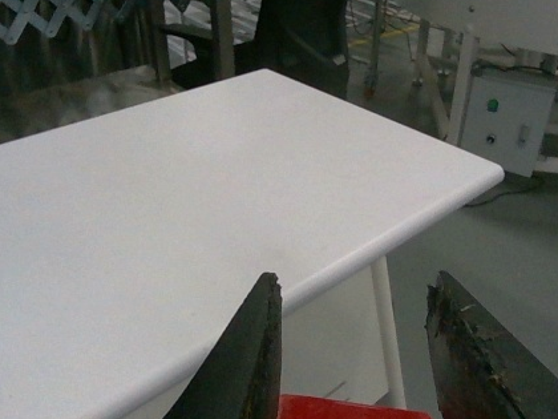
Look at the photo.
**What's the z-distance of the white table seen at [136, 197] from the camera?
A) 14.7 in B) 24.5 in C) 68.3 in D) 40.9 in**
B

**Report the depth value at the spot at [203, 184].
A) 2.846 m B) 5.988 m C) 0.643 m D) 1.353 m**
C

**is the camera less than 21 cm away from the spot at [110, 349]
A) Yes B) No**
B

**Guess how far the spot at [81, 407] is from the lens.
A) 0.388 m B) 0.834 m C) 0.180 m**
A

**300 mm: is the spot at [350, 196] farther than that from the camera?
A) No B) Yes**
B

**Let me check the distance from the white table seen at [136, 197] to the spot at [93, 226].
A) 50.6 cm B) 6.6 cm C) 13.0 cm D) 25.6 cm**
B

